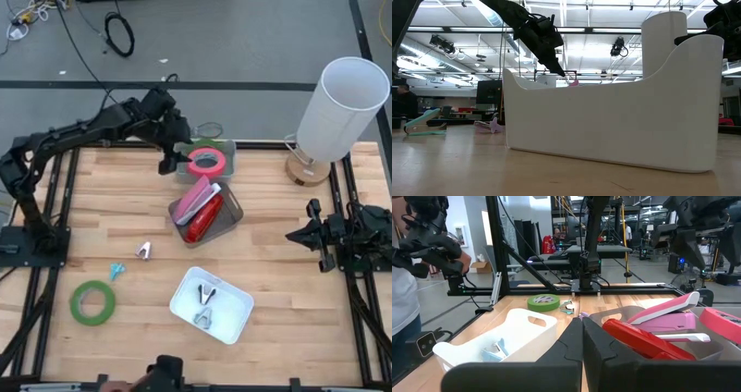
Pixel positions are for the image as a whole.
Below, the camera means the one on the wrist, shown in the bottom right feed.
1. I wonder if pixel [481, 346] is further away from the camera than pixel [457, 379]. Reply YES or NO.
YES
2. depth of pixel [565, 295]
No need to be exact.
approx. 756 millimetres
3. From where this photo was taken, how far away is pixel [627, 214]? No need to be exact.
approx. 4774 millimetres
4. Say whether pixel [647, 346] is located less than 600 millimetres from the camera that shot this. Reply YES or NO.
YES
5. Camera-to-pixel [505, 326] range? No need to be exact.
approx. 412 millimetres
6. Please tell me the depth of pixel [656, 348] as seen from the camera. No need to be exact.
approx. 307 millimetres
